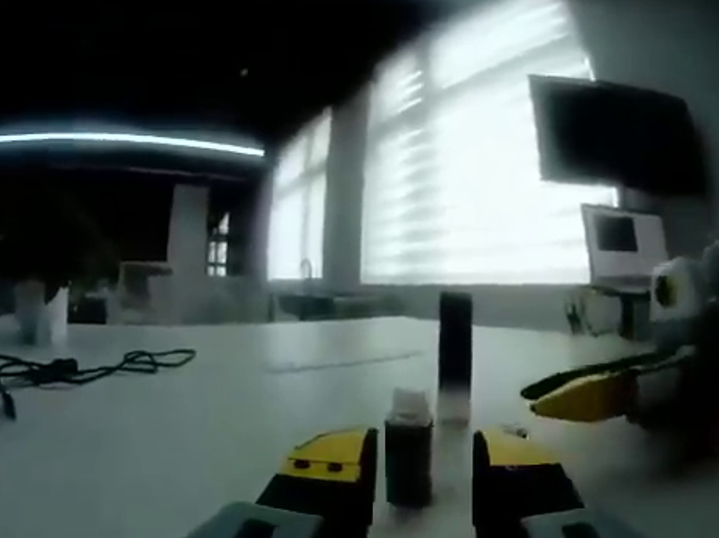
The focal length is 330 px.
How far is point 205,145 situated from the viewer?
360.0 cm

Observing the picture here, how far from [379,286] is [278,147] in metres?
3.030

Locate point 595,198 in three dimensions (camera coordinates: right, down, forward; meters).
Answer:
(0.917, -0.297, 1.046)

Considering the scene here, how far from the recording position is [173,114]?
3055 mm

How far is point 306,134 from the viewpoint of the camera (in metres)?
3.565

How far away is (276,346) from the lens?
69.0 cm

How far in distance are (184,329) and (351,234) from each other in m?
1.775

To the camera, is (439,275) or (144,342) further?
(439,275)

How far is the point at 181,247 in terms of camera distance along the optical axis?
15.495 feet

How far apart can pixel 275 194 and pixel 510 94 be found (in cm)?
335.0

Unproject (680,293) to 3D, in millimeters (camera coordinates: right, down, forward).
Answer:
(219, 14, 146)

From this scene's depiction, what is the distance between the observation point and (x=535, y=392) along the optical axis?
0.677ft

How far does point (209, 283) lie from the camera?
126.7 cm

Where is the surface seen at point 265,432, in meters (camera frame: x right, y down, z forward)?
(-0.087, 0.141, 0.257)

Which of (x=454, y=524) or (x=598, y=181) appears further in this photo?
(x=598, y=181)

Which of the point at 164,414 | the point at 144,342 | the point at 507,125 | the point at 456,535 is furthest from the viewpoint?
the point at 507,125

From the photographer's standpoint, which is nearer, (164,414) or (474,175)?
(164,414)

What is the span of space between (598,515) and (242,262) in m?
5.483

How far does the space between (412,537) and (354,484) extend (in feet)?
0.320

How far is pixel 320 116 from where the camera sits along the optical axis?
3.321 m

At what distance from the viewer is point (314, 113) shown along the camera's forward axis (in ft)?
11.427

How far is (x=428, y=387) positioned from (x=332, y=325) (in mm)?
725

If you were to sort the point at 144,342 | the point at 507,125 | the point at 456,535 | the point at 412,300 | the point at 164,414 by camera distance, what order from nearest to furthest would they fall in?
the point at 456,535, the point at 164,414, the point at 144,342, the point at 507,125, the point at 412,300
